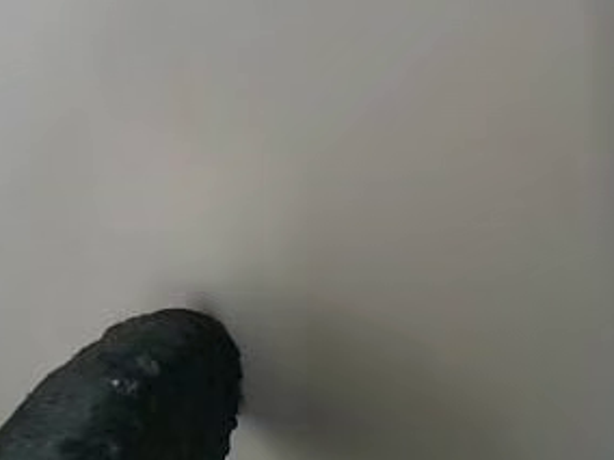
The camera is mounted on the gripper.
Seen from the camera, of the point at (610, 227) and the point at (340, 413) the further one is the point at (340, 413).
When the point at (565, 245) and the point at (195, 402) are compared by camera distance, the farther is the point at (195, 402).
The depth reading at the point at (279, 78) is 7.6 centimetres.
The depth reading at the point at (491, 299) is 6.7 centimetres.
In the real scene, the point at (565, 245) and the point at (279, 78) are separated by 2.9 centimetres, point to point.
